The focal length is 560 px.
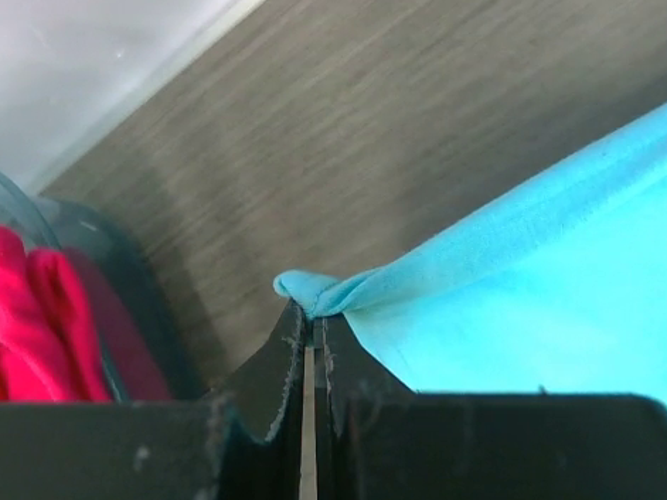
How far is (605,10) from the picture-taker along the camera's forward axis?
0.18m

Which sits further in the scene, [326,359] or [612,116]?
[612,116]

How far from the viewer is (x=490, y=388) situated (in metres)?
0.21

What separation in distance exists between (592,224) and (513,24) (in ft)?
0.25

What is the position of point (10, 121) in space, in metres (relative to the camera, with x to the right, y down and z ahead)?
(-0.154, -0.062, 0.261)

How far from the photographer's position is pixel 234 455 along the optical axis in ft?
0.13

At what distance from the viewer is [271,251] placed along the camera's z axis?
0.25m

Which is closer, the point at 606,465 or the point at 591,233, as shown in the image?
the point at 606,465

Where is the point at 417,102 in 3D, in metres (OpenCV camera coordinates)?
(0.032, -0.057, 0.215)

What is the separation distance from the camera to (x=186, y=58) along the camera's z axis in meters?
0.26

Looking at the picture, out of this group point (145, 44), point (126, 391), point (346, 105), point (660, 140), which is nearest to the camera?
point (660, 140)

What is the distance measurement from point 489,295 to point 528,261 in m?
0.02

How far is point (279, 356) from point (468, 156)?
0.442ft

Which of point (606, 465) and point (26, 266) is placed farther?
point (26, 266)

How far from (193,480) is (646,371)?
0.668ft

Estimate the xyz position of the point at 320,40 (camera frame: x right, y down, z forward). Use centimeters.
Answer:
(-0.5, -8.6, 22.8)

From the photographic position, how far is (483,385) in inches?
8.45

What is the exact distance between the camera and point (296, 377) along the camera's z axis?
0.09 m

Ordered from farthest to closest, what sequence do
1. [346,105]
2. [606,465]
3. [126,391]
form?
[346,105], [126,391], [606,465]

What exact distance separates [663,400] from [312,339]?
0.15 meters

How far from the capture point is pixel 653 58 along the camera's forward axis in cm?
18.0

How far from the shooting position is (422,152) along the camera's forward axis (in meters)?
0.22

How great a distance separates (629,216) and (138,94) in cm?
22.3
